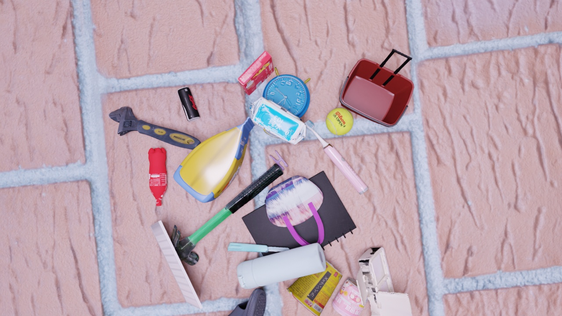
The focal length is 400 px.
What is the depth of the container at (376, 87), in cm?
89.1
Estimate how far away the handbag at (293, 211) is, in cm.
95.0
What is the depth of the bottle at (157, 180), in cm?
98.0
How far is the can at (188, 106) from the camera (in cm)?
98.5
